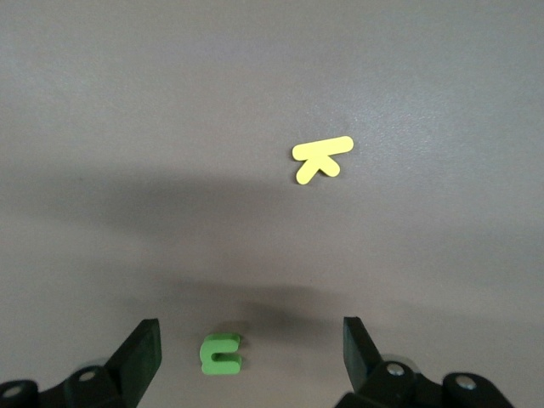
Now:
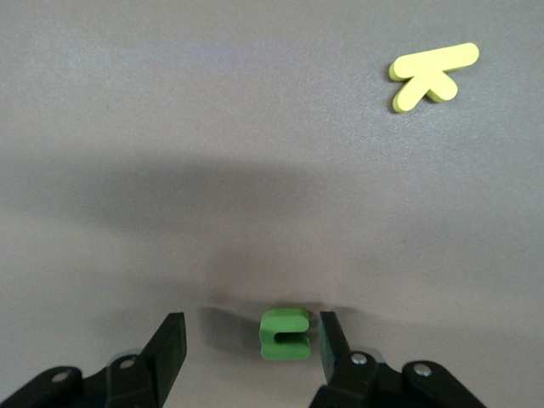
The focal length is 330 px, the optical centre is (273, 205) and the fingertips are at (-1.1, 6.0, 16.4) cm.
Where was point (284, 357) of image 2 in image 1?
[219, 372]
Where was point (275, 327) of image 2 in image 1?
[213, 348]
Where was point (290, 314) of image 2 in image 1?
[224, 338]
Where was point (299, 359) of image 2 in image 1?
[231, 374]
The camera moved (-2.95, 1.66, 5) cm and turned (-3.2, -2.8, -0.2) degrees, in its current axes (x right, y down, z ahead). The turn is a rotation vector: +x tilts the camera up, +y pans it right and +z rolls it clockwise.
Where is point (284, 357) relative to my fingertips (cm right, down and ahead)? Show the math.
Same point in image 1: (219, 372)
Lens distortion: small
With the camera's turn undone = (219, 372) rotated by (3.2, 2.8, 0.2) degrees = (236, 348)
Parallax in x = 236 - 284 = -48 px
Pixels from centre = 236 - 273 = -37 px
Depth = (focal length · move right - pixels from centre · move ahead) / parallax = (330 · (-2.95) - (-37) · 5) / (-48) = (-973.5 - (-185)) / (-48) = -788.5 / (-48) = 16.4 cm
Right of the camera = (x - centre x) · depth / focal length = (284 - 273) · 16.4 / 330 = 0.5 cm
Down from the camera = (y - centre y) · depth / focal length = (357 - 205) · 16.4 / 330 = 7.6 cm
From the fingertips = (right, down, depth) - fingertips = (0.5, 7.6, 16.4) - (-1.1, 6.0, 16.4) = (1.6, 1.6, 0.0) cm
Between the fingers? maybe
